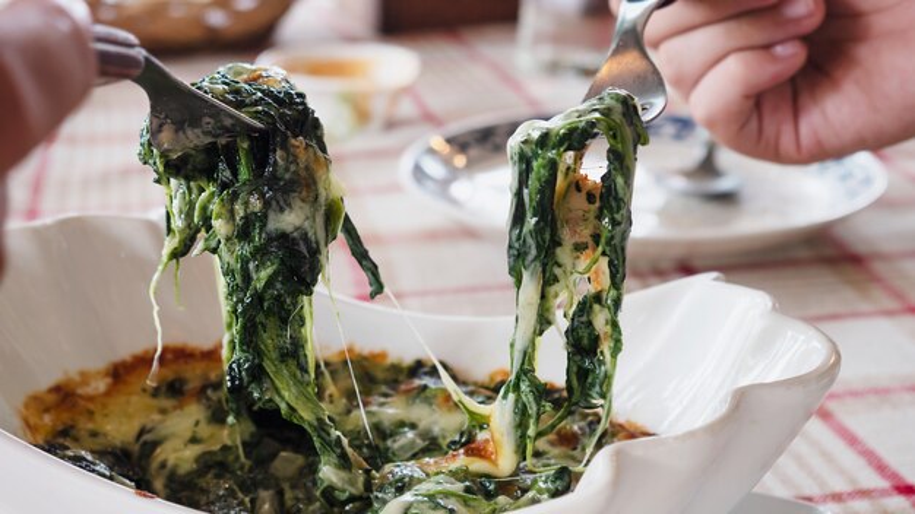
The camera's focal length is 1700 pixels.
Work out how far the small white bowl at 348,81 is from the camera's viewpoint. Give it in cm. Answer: 84.2 centimeters
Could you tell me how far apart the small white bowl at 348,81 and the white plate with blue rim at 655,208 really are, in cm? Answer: 20.8 centimeters
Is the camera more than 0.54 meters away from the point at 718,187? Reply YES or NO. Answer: YES
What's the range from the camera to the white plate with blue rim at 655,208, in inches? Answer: 27.5 inches
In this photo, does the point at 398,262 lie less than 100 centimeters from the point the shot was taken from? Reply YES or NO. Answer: YES
